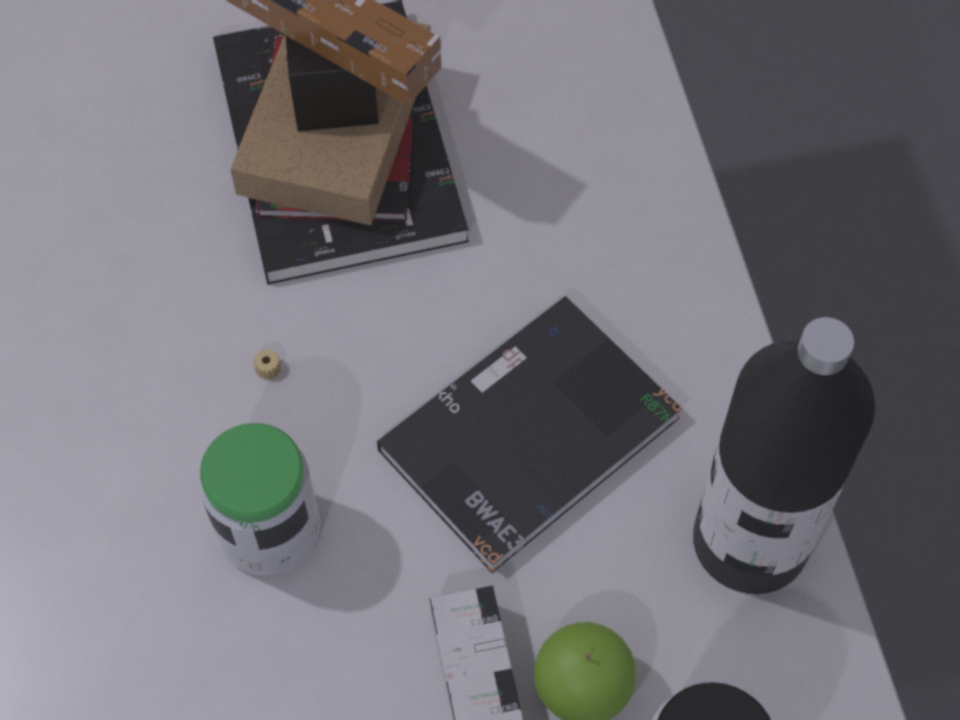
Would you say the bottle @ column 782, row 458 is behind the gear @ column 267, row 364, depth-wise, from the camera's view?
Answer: no
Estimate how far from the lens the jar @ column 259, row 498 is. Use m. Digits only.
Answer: 1.14
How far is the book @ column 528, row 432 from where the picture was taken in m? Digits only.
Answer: 1.27
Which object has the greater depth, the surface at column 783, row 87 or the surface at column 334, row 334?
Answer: surface at column 783, row 87
